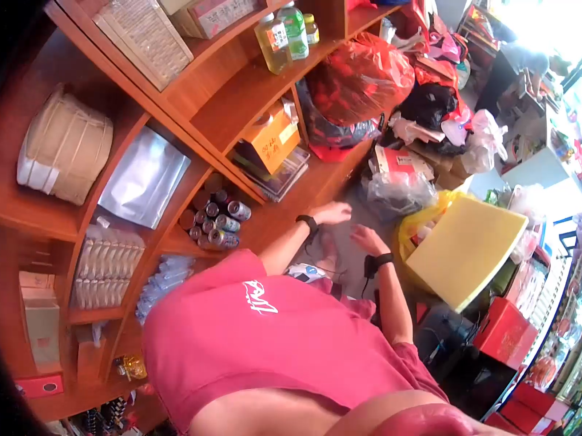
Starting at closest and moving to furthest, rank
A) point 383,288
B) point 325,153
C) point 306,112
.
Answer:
point 383,288 < point 306,112 < point 325,153

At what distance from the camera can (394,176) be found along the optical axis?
1059 millimetres

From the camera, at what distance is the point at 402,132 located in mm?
1119

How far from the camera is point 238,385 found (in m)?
0.154

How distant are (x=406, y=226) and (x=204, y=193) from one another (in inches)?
40.25

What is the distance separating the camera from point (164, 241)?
2.689ft

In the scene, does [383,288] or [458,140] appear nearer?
[383,288]

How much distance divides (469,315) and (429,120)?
147.6 cm

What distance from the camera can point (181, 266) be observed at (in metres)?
0.857

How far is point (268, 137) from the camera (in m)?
0.703

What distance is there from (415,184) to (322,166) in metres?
0.530

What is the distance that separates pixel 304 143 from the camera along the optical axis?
36.02 inches

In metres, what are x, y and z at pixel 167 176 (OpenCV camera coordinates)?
(-0.344, -0.112, 0.542)

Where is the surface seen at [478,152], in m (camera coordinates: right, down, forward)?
(1.154, -0.416, 0.975)

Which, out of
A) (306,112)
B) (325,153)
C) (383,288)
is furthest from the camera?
(325,153)

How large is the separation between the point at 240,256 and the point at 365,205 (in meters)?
1.328

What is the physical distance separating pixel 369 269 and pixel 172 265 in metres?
0.781

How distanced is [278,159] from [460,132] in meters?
1.142

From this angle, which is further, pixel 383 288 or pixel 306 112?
pixel 306 112

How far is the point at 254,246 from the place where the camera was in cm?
96.9

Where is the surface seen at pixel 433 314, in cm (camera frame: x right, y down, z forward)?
(49.5, 34.6, 61.8)

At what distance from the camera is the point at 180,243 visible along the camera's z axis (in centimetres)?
83.6
